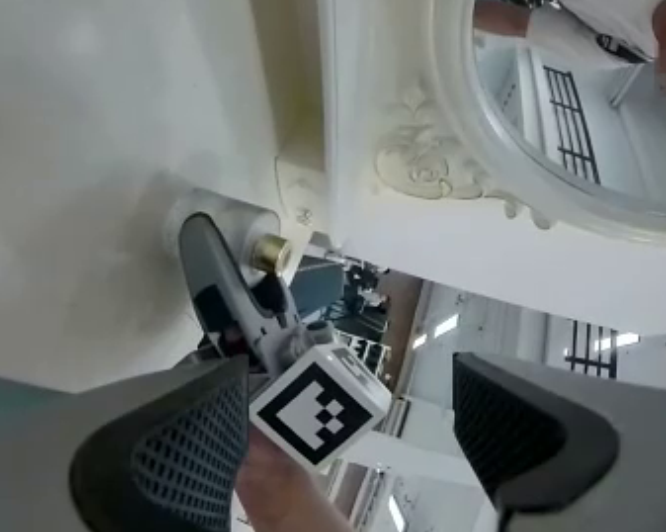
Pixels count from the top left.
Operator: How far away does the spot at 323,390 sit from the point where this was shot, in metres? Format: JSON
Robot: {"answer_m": 0.186}
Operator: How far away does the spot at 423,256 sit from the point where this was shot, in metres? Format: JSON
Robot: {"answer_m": 0.774}
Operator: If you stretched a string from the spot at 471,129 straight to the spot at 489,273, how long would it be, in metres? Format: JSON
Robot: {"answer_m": 0.513}
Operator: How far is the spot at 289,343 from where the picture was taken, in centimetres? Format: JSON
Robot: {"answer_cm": 23.2}
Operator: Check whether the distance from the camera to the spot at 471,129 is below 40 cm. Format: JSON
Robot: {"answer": true}
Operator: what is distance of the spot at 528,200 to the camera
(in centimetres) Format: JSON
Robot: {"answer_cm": 37.9}
